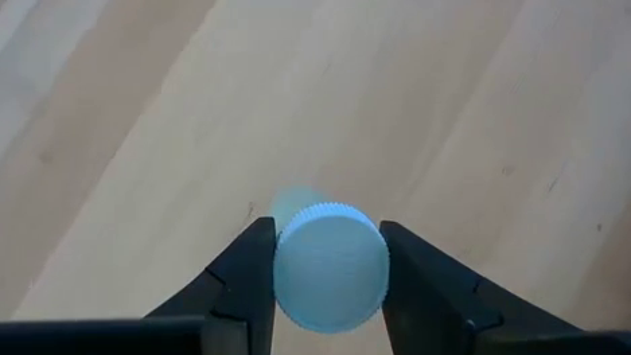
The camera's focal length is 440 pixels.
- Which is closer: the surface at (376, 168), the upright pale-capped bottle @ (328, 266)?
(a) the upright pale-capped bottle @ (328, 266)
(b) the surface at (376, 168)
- (a)
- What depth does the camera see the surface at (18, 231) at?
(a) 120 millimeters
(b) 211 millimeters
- (b)
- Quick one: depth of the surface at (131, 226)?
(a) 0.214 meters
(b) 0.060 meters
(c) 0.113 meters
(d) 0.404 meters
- (a)
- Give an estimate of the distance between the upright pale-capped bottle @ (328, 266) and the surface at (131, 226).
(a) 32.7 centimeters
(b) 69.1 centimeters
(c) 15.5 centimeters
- (c)
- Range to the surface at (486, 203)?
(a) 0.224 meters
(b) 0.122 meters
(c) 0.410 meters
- (a)
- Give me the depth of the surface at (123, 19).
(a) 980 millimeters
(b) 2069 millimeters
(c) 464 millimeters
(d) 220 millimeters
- (d)
